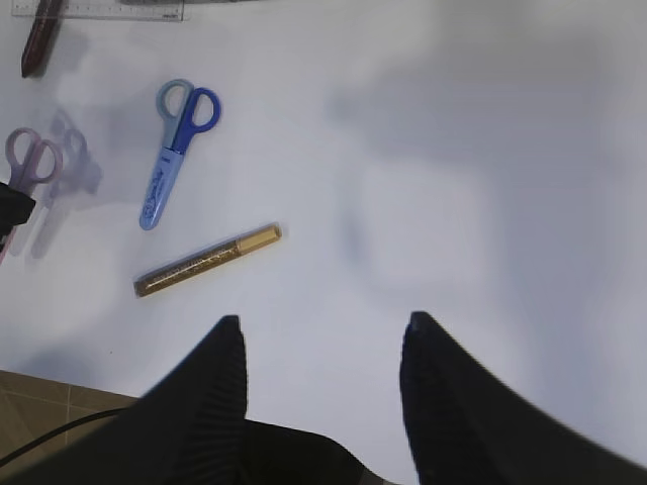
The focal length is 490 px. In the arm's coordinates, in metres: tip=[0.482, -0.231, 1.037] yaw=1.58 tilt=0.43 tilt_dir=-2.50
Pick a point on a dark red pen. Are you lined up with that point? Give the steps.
Dark red pen: at (40, 30)
Spot straight below the gripper: (401, 230)
Offset right in the image ≈ -0.302 m
Offset up in the image ≈ 0.162 m
Image right, in the arm's axes = (cos(yaw), sin(yaw)) = (cos(1.58), sin(1.58)) = (-0.009, 1.000)
Image up, in the arm's axes = (-sin(yaw), cos(yaw)) = (-1.000, -0.009)
Move = offset right * image right + offset up * image up = -0.302 * (-0.009, 1.000) + 0.162 * (-1.000, -0.009) = (-0.159, -0.303) m
New position = tip + move = (0.482, -0.231) + (-0.159, -0.303) = (0.323, -0.534) m
Distance to move = sqrt((-0.159)^2 + (-0.303)^2) = 0.342 m
Lined up (within 0.02 m)? 0.342 >= 0.02, so no
